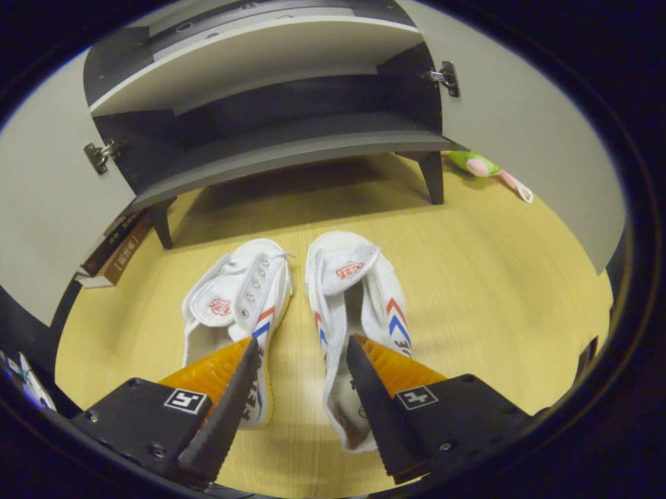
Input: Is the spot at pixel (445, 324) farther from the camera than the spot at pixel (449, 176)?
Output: no
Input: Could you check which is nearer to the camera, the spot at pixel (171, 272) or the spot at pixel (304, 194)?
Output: That would be the spot at pixel (171, 272).
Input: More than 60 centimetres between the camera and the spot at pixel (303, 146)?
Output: no
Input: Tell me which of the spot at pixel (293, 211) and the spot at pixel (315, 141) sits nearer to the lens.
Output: The spot at pixel (315, 141), I think.
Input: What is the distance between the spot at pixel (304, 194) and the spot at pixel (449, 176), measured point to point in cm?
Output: Around 30.8 centimetres.
